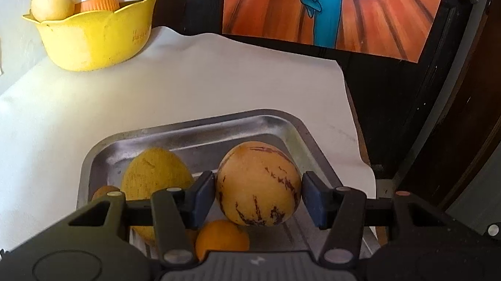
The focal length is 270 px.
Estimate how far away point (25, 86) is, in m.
0.283
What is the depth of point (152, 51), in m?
0.391
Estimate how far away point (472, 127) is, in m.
0.601
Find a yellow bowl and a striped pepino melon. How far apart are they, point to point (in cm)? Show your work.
Yellow bowl: pixel (97, 37), depth: about 28.0 cm
Striped pepino melon: pixel (258, 183), depth: about 13.3 cm
Difference across the image: about 23.1 cm
Depth difference = 28.0 - 13.3 = 14.7 cm
Distance = sqrt(difference across the image^2 + depth difference^2) = sqrt(23.1^2 + 14.7^2) = 27.4 cm
